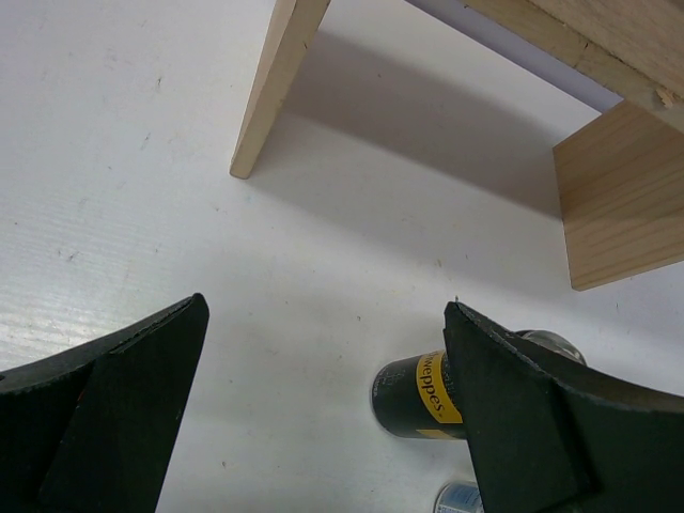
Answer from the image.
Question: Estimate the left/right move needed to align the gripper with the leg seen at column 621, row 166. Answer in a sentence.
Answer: The left/right displacement of the leg seen at column 621, row 166 relative to the tool tip is 30.3 cm right.

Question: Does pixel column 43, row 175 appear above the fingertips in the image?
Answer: Yes.

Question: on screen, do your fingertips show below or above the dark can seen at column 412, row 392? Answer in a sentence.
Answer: In the picture, the fingertips are above the dark can seen at column 412, row 392.

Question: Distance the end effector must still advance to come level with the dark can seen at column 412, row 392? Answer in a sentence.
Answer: The approach-axis offset between the TCP and the dark can seen at column 412, row 392 is 2.4 cm.

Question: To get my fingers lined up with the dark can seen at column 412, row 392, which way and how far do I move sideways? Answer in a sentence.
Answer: To line the gripper up with the dark can seen at column 412, row 392, it needs to move 5.1 cm right.

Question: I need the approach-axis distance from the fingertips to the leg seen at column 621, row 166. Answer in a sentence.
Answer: Along where the gripper points, the separation between its tips and the leg seen at column 621, row 166 is 28.2 cm.

